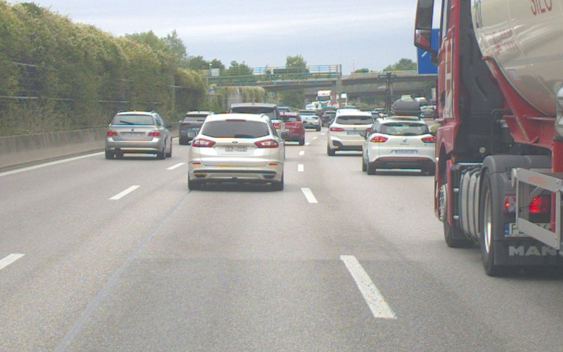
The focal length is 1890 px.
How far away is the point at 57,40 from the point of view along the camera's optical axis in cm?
5994

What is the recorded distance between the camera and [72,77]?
63843mm

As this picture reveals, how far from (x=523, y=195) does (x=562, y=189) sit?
41cm

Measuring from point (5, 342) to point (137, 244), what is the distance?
8.88 meters

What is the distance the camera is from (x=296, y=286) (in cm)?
1647

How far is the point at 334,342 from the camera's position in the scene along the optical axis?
1260 centimetres

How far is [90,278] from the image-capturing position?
17.0m

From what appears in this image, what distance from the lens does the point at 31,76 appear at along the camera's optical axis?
178 feet

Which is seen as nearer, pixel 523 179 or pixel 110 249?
pixel 523 179

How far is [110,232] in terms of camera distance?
76.3ft

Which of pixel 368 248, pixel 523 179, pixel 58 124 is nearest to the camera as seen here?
pixel 523 179

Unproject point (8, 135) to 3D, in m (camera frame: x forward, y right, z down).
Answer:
(45.91, -6.62, -0.97)

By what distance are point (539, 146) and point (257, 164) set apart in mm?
15160

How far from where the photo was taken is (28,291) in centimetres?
1548

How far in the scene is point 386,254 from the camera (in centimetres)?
2028

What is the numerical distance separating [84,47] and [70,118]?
401 centimetres

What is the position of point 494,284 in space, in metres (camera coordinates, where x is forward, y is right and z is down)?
(16.93, 1.90, 0.96)

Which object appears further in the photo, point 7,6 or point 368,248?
point 7,6

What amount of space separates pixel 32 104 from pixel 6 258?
117 feet

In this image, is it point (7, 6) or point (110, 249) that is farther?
point (7, 6)

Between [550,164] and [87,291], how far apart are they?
4065 mm

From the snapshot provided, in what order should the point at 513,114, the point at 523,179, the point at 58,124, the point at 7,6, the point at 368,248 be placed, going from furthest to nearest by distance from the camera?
the point at 58,124 → the point at 7,6 → the point at 368,248 → the point at 513,114 → the point at 523,179

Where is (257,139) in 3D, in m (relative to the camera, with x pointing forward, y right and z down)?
(34.37, -0.44, -0.67)
